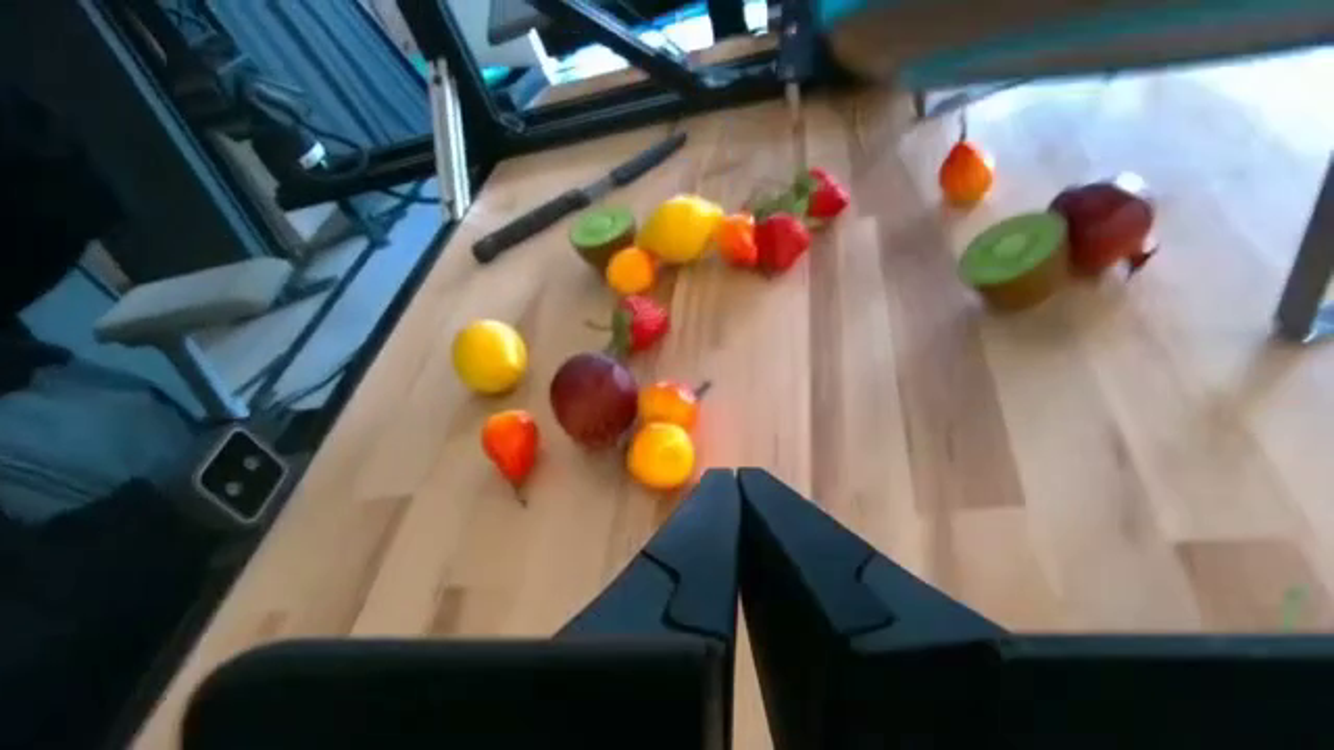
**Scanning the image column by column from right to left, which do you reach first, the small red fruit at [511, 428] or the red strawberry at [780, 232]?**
the red strawberry

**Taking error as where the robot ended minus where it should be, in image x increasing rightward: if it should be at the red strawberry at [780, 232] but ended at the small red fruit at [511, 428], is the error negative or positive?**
negative

